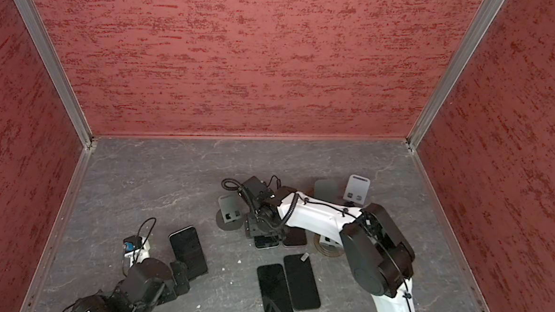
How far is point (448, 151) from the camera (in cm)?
108.2
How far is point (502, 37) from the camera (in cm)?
86.2
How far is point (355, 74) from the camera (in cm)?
105.6
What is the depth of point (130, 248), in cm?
67.3
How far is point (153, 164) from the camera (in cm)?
115.2
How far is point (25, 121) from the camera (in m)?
0.91
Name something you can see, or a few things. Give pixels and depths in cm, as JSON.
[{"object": "black phone", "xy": [302, 278], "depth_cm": 90.3}]
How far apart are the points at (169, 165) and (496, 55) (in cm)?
98.2
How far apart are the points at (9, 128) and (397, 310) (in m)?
0.94
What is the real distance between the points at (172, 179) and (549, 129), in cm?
96.9
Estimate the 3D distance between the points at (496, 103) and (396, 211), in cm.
38.9
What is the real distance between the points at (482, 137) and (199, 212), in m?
0.82
